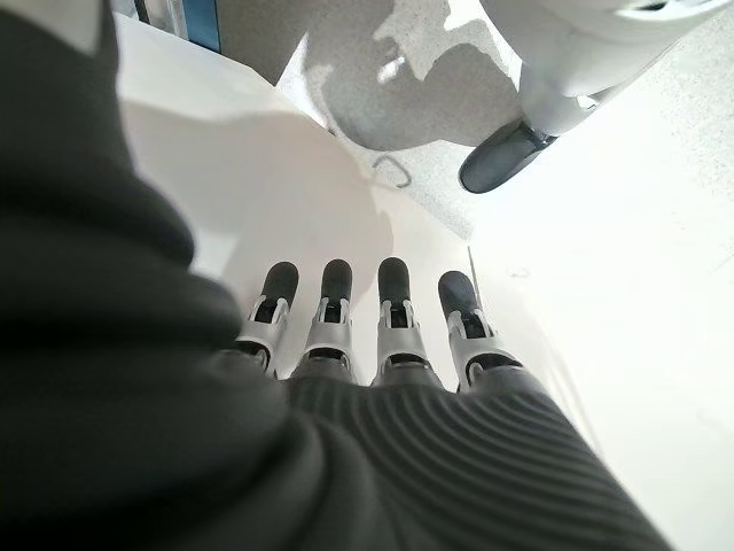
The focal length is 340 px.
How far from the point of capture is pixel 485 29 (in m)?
0.45

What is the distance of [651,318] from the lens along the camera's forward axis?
49.9 cm

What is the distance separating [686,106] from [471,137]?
0.843 feet

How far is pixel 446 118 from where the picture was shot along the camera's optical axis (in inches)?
19.44

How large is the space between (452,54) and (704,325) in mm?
527

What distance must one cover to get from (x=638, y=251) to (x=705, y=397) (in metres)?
0.25

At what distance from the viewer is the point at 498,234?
0.53m

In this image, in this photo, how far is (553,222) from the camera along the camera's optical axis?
502mm

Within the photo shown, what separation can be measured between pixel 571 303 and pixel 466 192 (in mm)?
236

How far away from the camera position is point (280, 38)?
0.52 meters

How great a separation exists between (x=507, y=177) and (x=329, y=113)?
0.28 meters

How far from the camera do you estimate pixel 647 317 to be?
1.642 feet

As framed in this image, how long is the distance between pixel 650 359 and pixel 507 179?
1.139 ft

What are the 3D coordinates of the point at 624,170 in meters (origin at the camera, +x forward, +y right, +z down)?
(0.460, 0.387, -0.144)

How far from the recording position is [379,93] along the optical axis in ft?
1.66

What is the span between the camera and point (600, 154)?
1.514 ft

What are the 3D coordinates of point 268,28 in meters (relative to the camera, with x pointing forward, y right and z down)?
(0.522, -0.105, -0.379)

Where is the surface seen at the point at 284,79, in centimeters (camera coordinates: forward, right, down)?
(53.8, -8.3, -31.0)
